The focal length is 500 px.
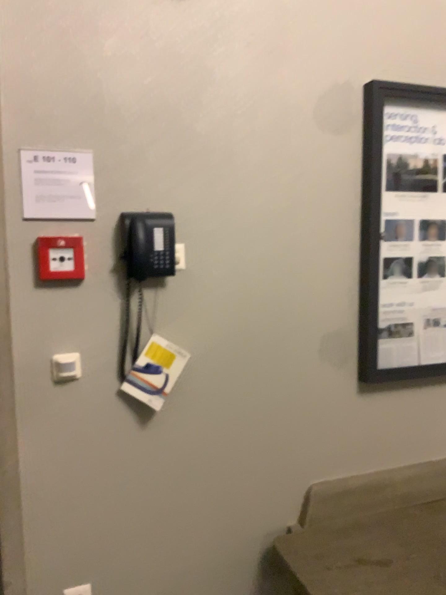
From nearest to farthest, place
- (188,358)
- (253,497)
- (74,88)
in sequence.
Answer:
(74,88) < (188,358) < (253,497)

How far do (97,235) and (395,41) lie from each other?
1.36 metres

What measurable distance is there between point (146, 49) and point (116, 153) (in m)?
0.35

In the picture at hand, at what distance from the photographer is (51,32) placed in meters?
1.52

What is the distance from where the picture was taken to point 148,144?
1647 mm

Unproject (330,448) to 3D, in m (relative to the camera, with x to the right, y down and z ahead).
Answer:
(0.43, 0.62, 1.98)

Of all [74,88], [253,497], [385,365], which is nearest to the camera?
[74,88]

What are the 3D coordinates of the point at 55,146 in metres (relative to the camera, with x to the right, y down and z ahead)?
(-0.52, -0.45, 1.55)

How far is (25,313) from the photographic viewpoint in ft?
5.10

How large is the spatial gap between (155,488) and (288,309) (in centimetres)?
79

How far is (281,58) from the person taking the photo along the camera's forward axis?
1.77 meters

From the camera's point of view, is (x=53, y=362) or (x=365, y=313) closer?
(x=53, y=362)

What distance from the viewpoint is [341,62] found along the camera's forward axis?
185 cm

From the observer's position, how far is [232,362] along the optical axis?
1806 millimetres

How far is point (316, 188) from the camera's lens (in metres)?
1.86

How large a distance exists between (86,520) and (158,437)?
355 mm

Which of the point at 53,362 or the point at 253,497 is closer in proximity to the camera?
the point at 53,362

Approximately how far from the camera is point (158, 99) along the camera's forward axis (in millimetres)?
1645

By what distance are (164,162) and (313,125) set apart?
581 mm

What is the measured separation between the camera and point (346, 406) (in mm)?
1987

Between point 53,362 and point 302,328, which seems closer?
point 53,362

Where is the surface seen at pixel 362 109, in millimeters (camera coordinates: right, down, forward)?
(524, -678, 1866)

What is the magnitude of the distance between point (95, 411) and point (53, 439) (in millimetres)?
154
